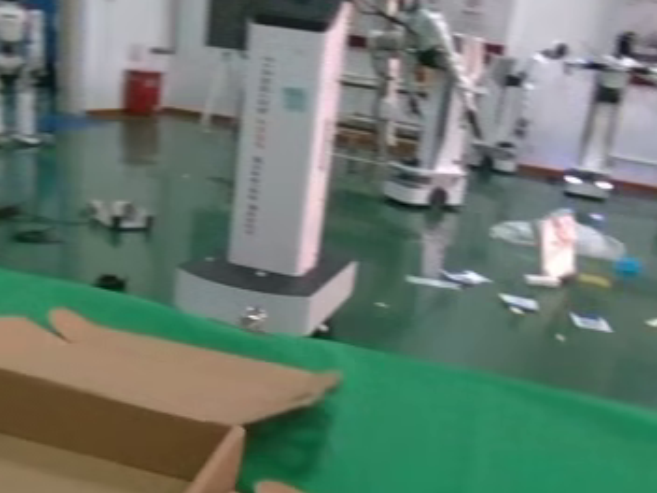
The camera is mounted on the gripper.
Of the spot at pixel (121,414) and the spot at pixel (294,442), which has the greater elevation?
the spot at pixel (121,414)
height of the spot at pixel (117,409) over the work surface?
42 mm
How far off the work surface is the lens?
302 mm
